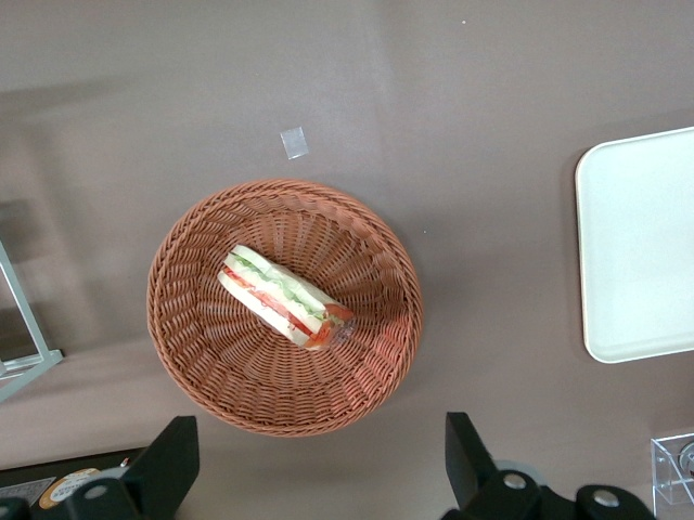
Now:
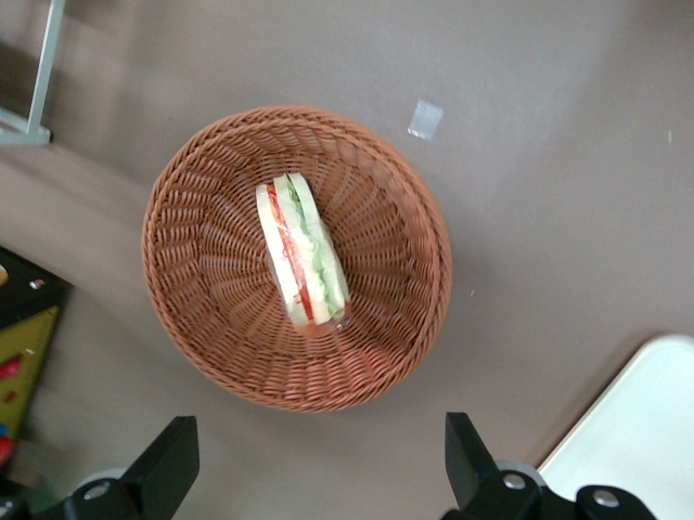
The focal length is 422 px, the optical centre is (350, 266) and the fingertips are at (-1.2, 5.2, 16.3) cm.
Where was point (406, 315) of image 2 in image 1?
[390, 284]
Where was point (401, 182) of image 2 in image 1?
[306, 196]
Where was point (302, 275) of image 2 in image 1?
[284, 309]
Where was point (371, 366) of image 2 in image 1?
[394, 338]
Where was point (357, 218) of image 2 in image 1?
[301, 244]
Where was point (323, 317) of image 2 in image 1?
[317, 326]
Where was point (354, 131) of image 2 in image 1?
[247, 188]
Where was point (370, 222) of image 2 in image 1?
[313, 240]
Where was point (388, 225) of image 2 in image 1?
[326, 232]
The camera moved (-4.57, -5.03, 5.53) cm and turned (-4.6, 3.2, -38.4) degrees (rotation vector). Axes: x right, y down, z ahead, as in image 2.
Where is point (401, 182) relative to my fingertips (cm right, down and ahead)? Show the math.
Same point in image 1: (306, 196)
Lens distortion: small
Corrected for the turn = (306, 196) rotated by (4.6, -3.2, 38.4) degrees = (348, 142)
Shift in x = 348 - 401 = -53 px
Pixels from centre = 348 - 350 = -2 px
Depth = (focal length * move right - pixels from centre * move ahead) / shift = (422 * (-4.57) - (-2) * 5.53) / (-53) = (-1928.54 - (-11.06)) / (-53) = -1917.48 / (-53) = 36.2 cm
Right of the camera = (x - centre x) * depth / focal length = (401 - 350) * 36.2 / 422 = 4.4 cm
Down from the camera = (y - centre y) * depth / focal length = (182 - 266) * 36.2 / 422 = -7.2 cm
From the fingertips = (right, down, depth) - fingertips = (4.4, -7.2, 36.2) - (-1.2, 5.2, 16.3) = (5.6, -12.4, 19.9) cm
Between the fingers? no
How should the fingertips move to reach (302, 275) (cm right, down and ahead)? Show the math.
Same point in image 1: (284, 309)
Lens distortion: small
Corrected for the turn = (284, 309) rotated by (4.6, -3.2, 38.4) degrees = (260, 219)
Shift in y = 219 - 275 = -56 px
Pixels from centre = 219 - 266 = -47 px
Depth = (focal length * move down - pixels from centre * move ahead) / shift = (422 * (-5.03) - (-47) * 5.53) / (-56) = (-2122.66 - (-259.91)) / (-56) = -1862.75 / (-56) = 33.3 cm
Right of the camera = (x - centre x) * depth / focal length = (302 - 350) * 33.3 / 422 = -3.8 cm
Down from the camera = (y - centre y) * depth / focal length = (275 - 266) * 33.3 / 422 = 0.7 cm
From the fingertips = (right, down, depth) - fingertips = (-3.8, 0.7, 33.3) - (-1.2, 5.2, 16.3) = (-2.6, -4.5, 17.0) cm
Between the fingers? no
